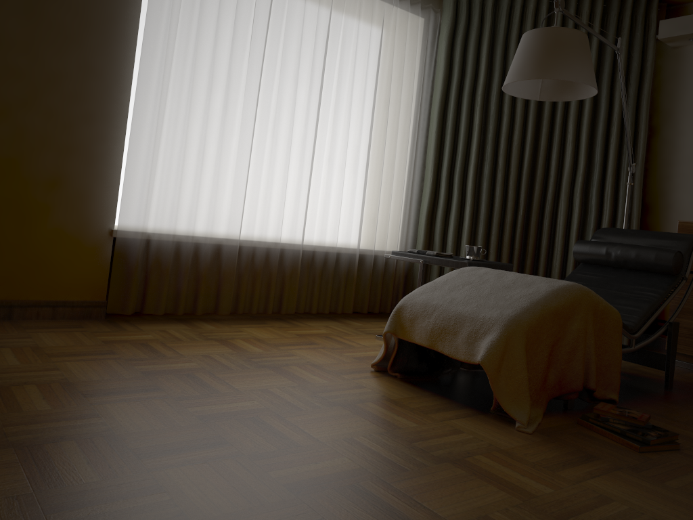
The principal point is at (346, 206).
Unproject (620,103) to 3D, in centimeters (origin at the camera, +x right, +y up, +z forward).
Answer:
(193, 72, 422)

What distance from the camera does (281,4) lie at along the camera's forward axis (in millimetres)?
3621

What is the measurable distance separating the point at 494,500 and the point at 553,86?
7.38 feet

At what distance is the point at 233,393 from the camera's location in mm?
2146

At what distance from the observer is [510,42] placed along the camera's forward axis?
170 inches

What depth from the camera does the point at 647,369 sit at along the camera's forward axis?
3.47 m

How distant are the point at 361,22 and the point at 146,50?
1515 millimetres

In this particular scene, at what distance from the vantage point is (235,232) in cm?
350

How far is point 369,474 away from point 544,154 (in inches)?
127

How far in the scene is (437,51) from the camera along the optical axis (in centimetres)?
448

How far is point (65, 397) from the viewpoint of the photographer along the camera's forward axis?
1.91 meters

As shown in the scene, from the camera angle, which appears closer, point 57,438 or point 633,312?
point 57,438

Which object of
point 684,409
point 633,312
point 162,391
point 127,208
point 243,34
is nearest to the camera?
point 162,391

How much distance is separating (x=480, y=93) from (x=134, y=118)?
7.92 ft

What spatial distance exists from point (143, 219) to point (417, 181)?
206 centimetres

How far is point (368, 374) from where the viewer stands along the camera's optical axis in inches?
103

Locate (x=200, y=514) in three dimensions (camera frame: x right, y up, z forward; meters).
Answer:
(-0.31, -0.66, 1.28)

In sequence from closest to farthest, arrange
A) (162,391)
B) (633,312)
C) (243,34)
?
(162,391), (633,312), (243,34)

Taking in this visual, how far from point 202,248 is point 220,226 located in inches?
6.9

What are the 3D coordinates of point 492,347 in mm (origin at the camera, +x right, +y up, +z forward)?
(529, -510, 2168)

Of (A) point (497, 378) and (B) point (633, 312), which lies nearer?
(A) point (497, 378)

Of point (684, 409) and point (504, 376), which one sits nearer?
point (504, 376)

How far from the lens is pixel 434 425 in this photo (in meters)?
2.04
